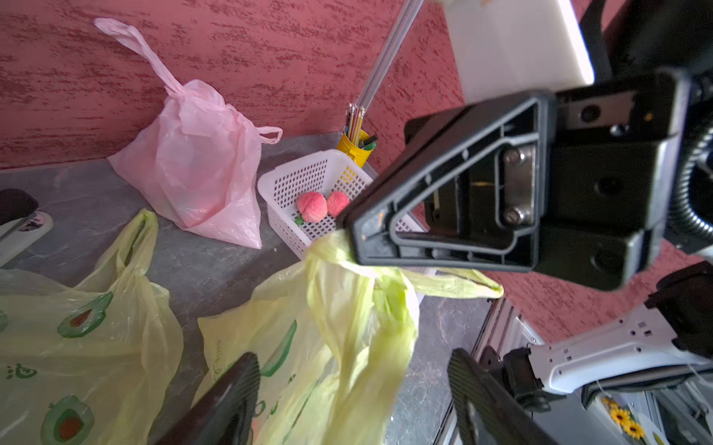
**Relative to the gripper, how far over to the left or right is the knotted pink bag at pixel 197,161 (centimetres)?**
24.1 cm left

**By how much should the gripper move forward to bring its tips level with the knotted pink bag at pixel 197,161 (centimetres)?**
32.1 cm

